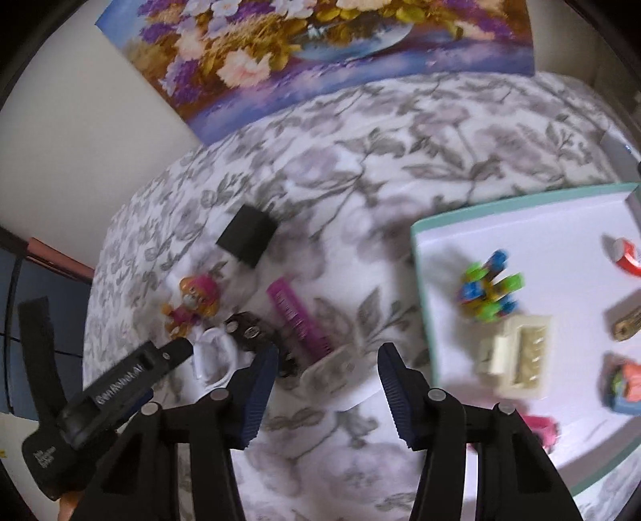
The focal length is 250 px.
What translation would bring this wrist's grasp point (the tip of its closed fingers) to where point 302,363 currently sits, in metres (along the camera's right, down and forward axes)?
(-0.019, 0.028, 0.057)

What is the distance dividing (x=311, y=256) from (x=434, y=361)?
0.13 metres

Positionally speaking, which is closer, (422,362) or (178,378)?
(422,362)

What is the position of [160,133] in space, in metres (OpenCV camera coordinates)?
(-0.349, -0.315, 0.363)

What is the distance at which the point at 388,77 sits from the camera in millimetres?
251

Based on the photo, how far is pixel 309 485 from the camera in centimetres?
15.2

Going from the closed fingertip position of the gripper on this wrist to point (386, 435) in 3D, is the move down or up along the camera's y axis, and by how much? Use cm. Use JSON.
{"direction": "down", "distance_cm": 7.2}

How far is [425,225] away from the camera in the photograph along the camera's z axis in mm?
154

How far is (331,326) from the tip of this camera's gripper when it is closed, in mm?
58

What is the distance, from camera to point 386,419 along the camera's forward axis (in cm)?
15.1

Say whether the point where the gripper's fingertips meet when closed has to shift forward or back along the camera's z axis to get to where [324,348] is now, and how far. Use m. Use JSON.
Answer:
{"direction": "forward", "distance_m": 0.048}

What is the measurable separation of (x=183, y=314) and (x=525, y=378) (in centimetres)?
28.3

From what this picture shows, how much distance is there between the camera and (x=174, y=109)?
285 millimetres

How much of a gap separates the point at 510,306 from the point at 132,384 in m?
0.21

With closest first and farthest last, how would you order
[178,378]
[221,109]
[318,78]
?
[178,378] → [318,78] → [221,109]

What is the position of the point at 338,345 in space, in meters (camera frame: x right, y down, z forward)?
(0.010, 0.048, 0.181)

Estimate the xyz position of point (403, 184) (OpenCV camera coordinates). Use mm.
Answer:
(67, -84, 192)

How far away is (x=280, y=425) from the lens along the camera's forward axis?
17.8 centimetres

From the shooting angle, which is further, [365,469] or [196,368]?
[196,368]

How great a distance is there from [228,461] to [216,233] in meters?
0.25

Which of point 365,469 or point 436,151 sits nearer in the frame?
point 365,469

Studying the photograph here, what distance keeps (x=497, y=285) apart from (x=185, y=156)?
21.49 inches

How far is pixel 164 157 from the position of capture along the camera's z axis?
420 millimetres

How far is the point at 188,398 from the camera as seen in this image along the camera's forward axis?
22.2 centimetres

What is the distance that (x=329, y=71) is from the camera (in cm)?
25.2

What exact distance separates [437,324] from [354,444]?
0.349 feet

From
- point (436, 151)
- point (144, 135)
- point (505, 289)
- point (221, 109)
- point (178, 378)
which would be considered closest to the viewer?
point (505, 289)
